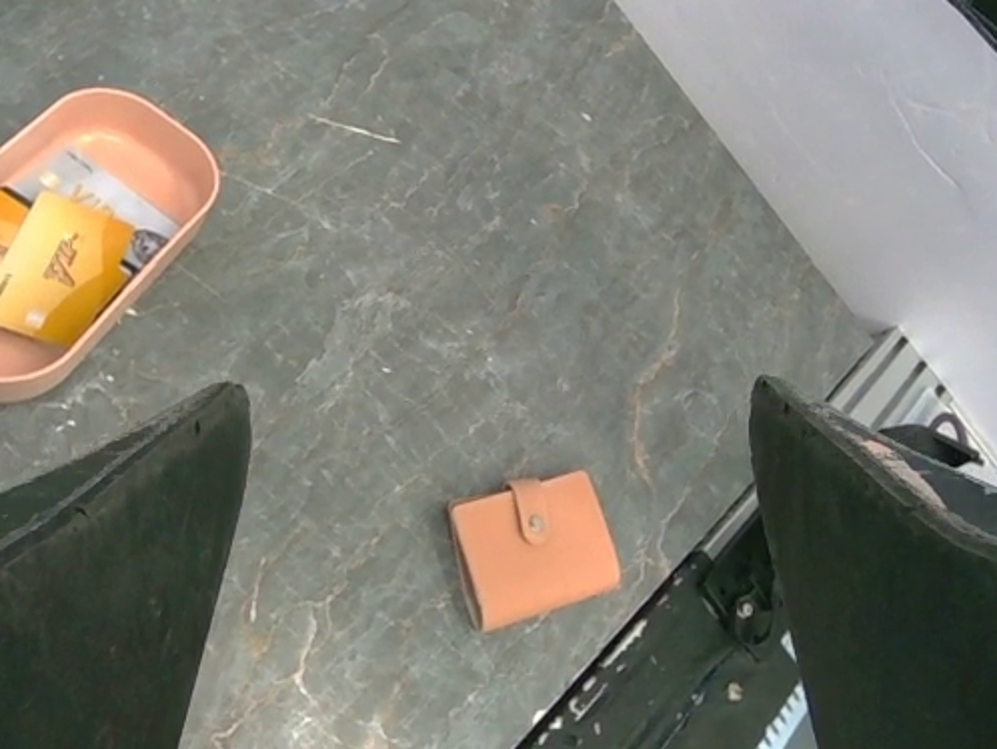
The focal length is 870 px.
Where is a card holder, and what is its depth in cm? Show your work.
Location: (531, 531)
Edges: (510, 484), (551, 609)
Size in pixels = √((551 - 510)² + (609 - 484)²) = 132 px
Actual size ≈ 7.8 cm
Depth = focal length · actual size / size in pixels = 870 · 7.8 / 132 = 51.4 cm
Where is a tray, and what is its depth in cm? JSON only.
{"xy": [1, 369], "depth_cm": 44.1}
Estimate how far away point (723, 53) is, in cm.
86.9
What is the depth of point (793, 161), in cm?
86.8
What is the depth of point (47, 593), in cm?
8.2
